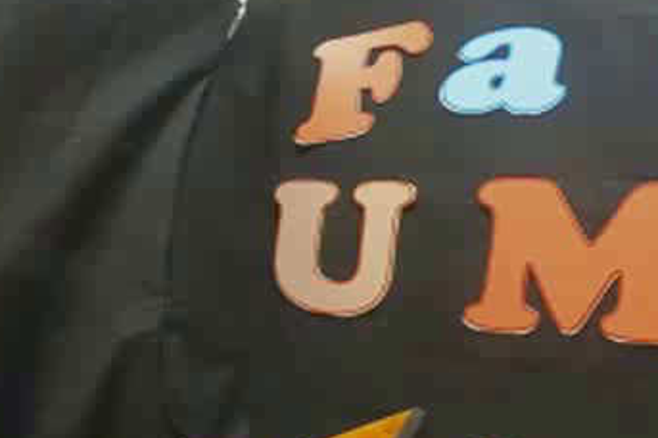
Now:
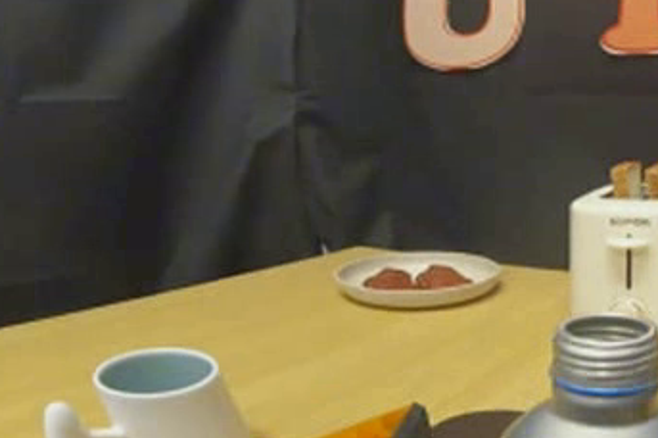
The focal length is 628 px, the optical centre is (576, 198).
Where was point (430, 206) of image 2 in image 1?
[284, 427]
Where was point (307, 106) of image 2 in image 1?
[174, 312]
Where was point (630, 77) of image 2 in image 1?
[487, 347]
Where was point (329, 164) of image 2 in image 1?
[189, 371]
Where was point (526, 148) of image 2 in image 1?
[379, 392]
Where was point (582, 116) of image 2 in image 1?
[435, 370]
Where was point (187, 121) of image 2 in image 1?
[59, 310]
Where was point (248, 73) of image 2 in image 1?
[121, 268]
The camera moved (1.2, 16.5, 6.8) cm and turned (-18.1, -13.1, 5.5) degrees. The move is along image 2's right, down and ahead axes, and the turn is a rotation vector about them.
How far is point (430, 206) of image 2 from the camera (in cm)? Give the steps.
Match in image 1: (284, 427)
Lens distortion: too large to triangulate
Depth ≈ 119.4 cm
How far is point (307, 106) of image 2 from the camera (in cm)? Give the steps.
Match in image 1: (174, 312)
Lens distortion: too large to triangulate
Depth ≈ 118.6 cm
